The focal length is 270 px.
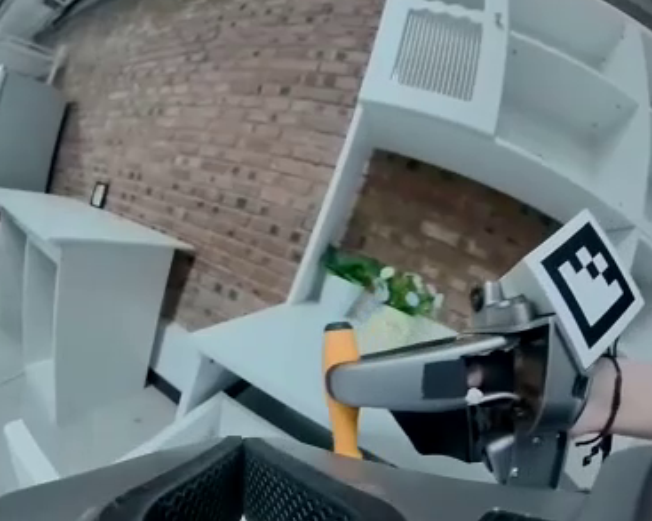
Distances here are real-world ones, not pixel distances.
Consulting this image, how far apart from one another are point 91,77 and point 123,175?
99.9 centimetres

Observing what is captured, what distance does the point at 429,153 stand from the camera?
779mm

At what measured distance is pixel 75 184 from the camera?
1255mm

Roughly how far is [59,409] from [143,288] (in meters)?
0.56

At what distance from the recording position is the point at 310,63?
38.36 inches

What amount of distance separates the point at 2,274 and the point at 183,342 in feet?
3.40

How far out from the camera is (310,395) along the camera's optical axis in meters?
0.28

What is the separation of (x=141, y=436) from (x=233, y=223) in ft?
3.11

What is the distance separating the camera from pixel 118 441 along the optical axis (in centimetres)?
64.6

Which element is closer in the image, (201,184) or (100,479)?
(100,479)

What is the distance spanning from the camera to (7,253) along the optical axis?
715 millimetres

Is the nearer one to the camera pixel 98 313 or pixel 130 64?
pixel 98 313

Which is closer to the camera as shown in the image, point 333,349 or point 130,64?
point 333,349

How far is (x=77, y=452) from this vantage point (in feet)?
1.64

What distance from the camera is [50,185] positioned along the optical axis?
1.34 meters

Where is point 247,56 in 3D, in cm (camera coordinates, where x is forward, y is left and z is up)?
(102.5, 27.0, 89.6)

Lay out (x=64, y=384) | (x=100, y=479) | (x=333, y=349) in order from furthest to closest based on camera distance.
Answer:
1. (x=64, y=384)
2. (x=333, y=349)
3. (x=100, y=479)

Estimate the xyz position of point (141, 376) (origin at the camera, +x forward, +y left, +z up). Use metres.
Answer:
(0.928, 0.802, -0.510)

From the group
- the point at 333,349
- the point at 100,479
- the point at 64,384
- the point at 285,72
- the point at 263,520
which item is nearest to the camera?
the point at 100,479

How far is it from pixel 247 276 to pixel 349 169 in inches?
21.64

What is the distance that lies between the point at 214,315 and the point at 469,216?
0.99 m

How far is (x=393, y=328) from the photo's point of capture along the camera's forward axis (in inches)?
28.03

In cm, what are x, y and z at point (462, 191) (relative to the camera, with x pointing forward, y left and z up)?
(87.0, -43.4, 22.1)
